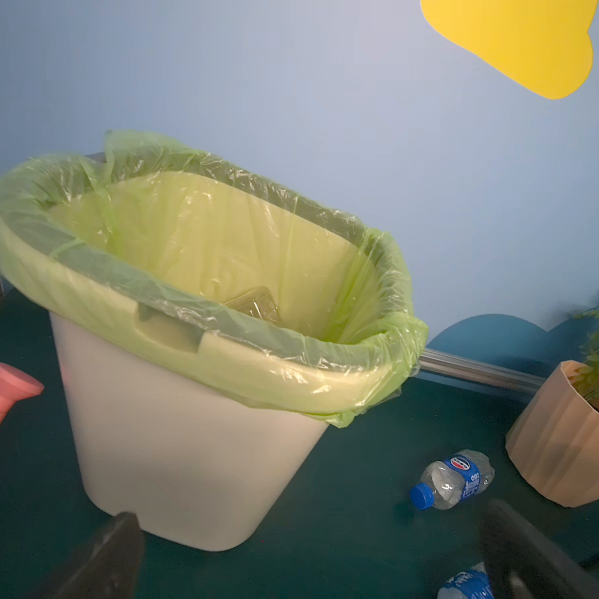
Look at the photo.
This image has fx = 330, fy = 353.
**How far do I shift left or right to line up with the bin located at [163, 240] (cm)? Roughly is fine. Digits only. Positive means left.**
14

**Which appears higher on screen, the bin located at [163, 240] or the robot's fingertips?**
the bin located at [163, 240]

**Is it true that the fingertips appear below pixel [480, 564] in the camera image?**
no

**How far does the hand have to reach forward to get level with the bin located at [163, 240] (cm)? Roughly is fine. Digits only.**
28

